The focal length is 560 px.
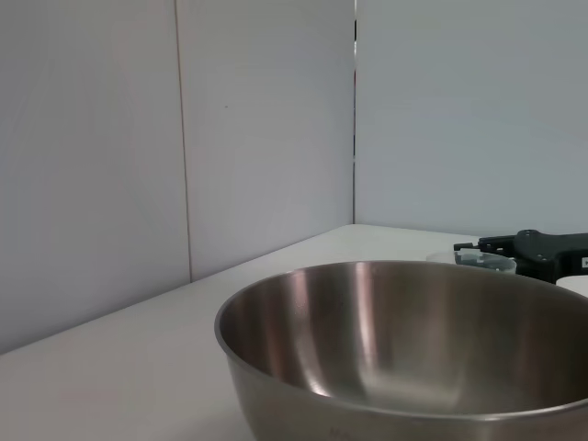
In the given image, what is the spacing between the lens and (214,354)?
18.83 inches

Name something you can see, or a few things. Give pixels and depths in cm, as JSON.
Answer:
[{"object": "bowl", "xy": [405, 349], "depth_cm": 40.9}]

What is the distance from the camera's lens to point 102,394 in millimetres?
415

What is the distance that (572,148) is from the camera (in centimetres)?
77.3

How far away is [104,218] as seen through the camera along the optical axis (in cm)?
56.6

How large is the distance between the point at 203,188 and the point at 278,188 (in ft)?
0.499

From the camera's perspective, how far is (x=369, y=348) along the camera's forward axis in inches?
16.17

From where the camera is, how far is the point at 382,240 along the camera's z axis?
0.858 metres

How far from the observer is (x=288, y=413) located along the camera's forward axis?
23.6 cm

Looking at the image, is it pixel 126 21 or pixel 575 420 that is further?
pixel 126 21

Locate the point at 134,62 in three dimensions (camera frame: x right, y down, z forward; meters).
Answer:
(-0.155, -0.162, 0.571)

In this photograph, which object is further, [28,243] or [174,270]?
[174,270]

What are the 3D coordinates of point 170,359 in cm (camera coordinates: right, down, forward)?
(-9.8, 11.5, 47.0)

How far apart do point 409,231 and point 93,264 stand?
1.738 feet

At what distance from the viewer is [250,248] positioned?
761 millimetres

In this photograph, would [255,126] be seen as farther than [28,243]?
Yes

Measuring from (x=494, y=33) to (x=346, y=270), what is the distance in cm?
55.2

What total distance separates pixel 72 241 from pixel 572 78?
66.2cm
